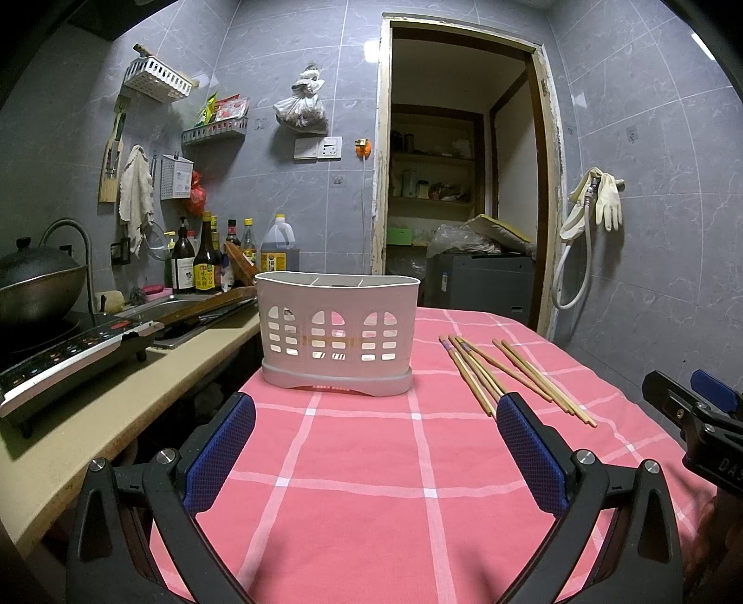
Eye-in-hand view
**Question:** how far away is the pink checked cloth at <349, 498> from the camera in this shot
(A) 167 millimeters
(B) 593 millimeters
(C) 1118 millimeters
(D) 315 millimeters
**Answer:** (A)

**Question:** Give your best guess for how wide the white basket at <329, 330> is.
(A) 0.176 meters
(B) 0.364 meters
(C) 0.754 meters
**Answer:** (A)

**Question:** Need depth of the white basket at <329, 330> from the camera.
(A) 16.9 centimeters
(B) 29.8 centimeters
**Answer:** (B)

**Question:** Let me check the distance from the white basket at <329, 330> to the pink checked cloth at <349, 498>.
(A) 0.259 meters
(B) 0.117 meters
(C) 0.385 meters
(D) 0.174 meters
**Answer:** (D)

